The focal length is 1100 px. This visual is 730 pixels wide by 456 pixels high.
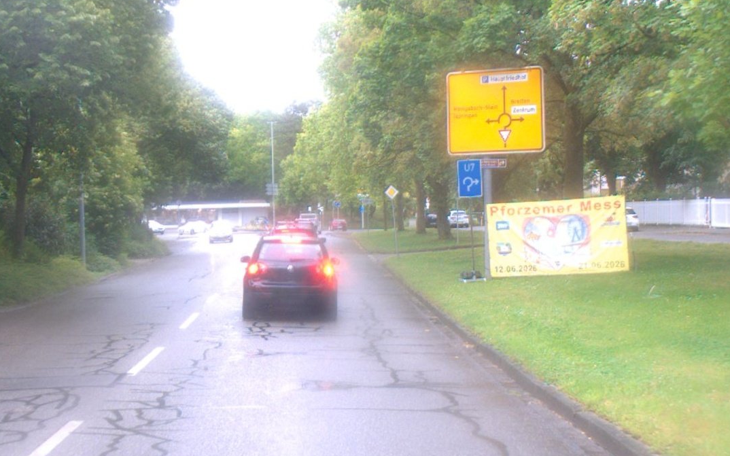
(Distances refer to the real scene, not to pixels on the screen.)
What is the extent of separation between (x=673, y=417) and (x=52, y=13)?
1597cm

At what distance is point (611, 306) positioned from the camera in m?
18.2

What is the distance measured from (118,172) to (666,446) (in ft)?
125

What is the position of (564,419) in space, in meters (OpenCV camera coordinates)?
(1.76, 1.61, 9.76)

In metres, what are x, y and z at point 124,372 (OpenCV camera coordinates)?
(-2.70, 1.55, 12.22)

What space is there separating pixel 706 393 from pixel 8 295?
63.9 feet

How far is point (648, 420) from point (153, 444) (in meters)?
3.72

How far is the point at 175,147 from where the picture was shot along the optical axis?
6663cm

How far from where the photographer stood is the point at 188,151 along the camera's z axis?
62201 mm

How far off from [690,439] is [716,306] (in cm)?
979

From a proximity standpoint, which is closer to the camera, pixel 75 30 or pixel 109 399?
pixel 109 399

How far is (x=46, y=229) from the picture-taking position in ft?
122

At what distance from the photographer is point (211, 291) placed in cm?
2785

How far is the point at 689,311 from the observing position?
16.6m

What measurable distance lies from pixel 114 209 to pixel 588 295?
26.8m

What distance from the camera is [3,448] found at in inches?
307

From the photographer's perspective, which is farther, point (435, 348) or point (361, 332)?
point (361, 332)

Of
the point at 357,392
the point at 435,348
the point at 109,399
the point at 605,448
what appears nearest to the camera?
the point at 605,448

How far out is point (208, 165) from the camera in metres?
63.4

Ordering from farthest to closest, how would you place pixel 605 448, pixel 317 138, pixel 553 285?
pixel 317 138 > pixel 553 285 > pixel 605 448

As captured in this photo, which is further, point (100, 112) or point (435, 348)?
point (100, 112)

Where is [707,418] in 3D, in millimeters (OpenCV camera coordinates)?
(2586, 1377, 8376)

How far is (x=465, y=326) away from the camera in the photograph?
17.7 metres
